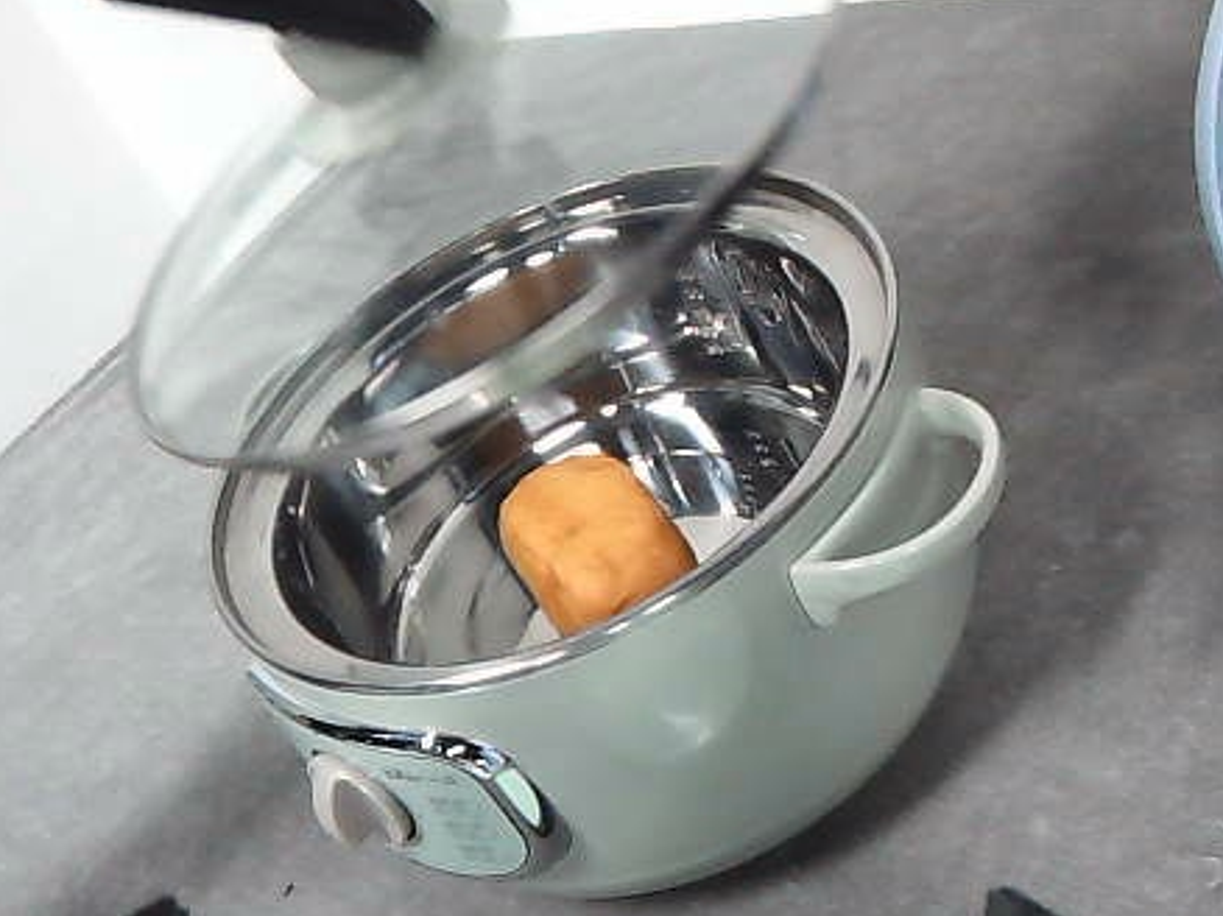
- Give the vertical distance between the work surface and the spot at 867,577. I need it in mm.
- 116 mm.
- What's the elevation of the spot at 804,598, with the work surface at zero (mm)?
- 110 mm.
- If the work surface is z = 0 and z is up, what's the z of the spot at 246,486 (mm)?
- 125 mm.
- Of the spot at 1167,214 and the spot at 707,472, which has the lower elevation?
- The spot at 1167,214.
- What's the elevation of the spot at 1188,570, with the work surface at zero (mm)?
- 0 mm.
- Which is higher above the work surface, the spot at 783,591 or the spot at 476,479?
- The spot at 783,591.
